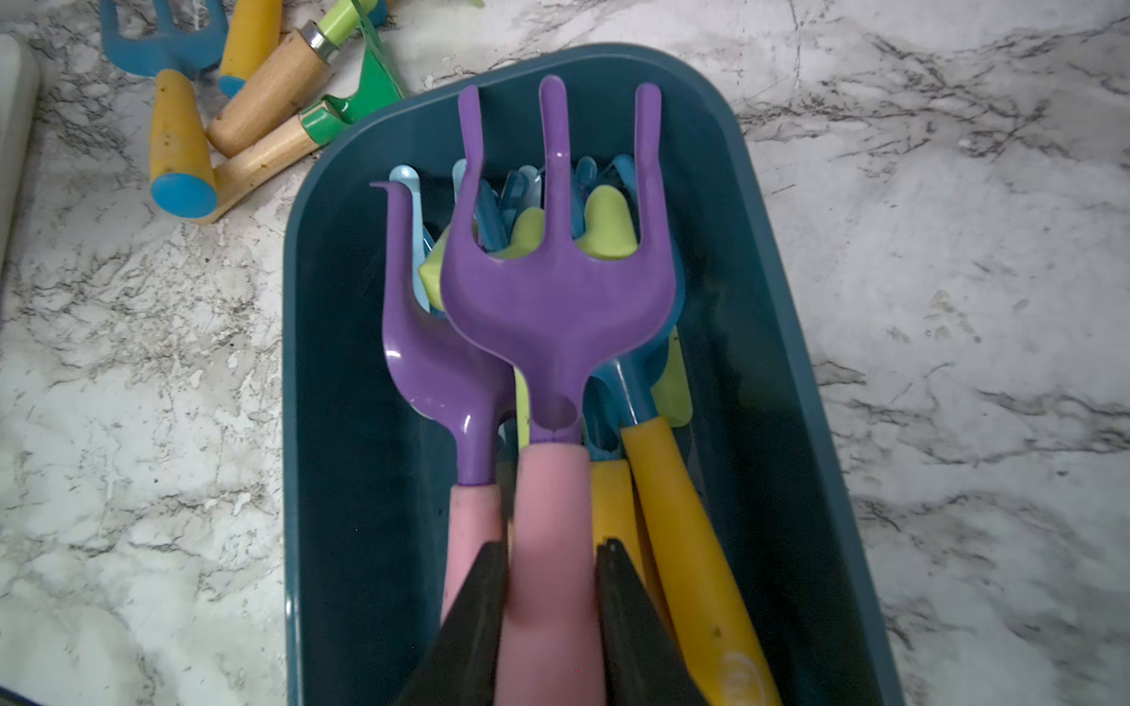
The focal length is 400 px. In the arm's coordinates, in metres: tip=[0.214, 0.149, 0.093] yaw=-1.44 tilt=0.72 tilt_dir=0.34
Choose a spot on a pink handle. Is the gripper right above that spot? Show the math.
Pink handle: pixel (552, 530)
Going straight down, the gripper lands at: (552, 567)
Error right in the picture ≈ 0.002 m
Error up in the picture ≈ 0.011 m
Picture right, in the arm's axes = (cos(yaw), sin(yaw)) = (cos(-1.44), sin(-1.44)) = (0.130, -0.991)
Picture up, in the arm's axes = (-sin(yaw), cos(yaw)) = (0.991, 0.130)
Move = error right * picture right + error up * picture up = 0.002 * (0.130, -0.991) + 0.011 * (0.991, 0.130) = (0.011, -0.001) m
Target = tip + move = (0.214, 0.149) + (0.011, -0.001) = (0.225, 0.148) m
Distance to move = sqrt(0.011^2 + (-0.001)^2) = 0.011 m
Lined up (within 0.02 m)? 0.011 < 0.02, so yes
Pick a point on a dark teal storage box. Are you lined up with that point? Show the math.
Dark teal storage box: pixel (294, 368)
Going straight down, the gripper lands at: (552, 567)
Error right in the picture ≈ -0.097 m
Error up in the picture ≈ 0.051 m
Picture right, in the arm's axes = (cos(yaw), sin(yaw)) = (cos(-1.44), sin(-1.44)) = (0.130, -0.991)
Picture up, in the arm's axes = (-sin(yaw), cos(yaw)) = (0.991, 0.130)
Move = error right * picture right + error up * picture up = -0.097 * (0.130, -0.991) + 0.051 * (0.991, 0.130) = (0.038, 0.103) m
Target = tip + move = (0.214, 0.149) + (0.038, 0.103) = (0.252, 0.252) m
Distance to move = sqrt(0.038^2 + 0.103^2) = 0.110 m
Lined up (within 0.02 m)? 0.110 >= 0.02, so no
